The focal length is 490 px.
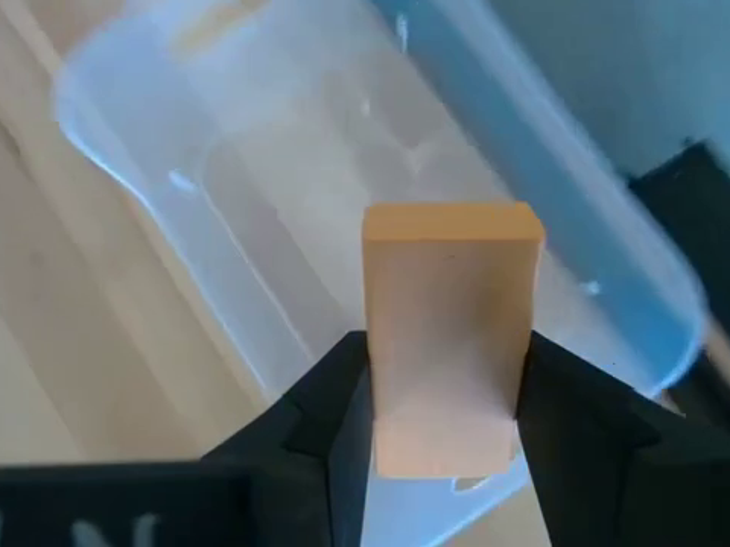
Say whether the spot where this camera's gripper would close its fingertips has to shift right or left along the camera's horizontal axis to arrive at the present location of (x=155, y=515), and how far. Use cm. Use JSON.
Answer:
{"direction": "left", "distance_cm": 3.2}

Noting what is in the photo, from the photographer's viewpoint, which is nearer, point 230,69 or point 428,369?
point 428,369

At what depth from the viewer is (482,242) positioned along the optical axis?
80 mm

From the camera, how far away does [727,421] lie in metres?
0.200

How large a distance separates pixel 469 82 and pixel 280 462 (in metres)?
0.199

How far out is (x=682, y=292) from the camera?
0.153 meters

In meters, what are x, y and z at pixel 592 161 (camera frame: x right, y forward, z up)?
(0.078, 0.163, 0.038)

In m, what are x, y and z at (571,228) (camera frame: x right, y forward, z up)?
(0.090, 0.210, 0.020)

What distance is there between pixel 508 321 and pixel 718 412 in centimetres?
17.8

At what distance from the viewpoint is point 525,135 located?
7.87 inches

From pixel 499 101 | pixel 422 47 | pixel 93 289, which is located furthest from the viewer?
pixel 93 289

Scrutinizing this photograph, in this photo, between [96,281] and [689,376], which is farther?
[96,281]

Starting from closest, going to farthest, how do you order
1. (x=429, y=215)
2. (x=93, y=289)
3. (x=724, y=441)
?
1. (x=724, y=441)
2. (x=429, y=215)
3. (x=93, y=289)

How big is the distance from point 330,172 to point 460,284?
168 millimetres

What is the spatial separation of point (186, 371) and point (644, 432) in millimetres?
220

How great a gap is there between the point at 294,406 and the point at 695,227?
23.5 cm

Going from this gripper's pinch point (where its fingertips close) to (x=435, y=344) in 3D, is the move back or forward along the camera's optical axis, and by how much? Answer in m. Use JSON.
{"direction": "back", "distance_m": 0.019}

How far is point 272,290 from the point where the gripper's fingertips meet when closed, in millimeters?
145

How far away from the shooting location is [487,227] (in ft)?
0.272

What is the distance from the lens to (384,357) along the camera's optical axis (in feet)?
0.296

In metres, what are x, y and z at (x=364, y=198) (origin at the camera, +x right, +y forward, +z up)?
(0.000, 0.237, 0.036)

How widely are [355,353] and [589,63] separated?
23.7 centimetres

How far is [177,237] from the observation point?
0.810 feet

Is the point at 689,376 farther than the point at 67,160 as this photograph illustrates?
No

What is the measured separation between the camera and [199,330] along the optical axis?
0.796 ft

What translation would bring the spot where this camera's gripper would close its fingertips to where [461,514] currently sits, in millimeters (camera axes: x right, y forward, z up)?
(14, 44, -57)

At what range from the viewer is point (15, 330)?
0.253m
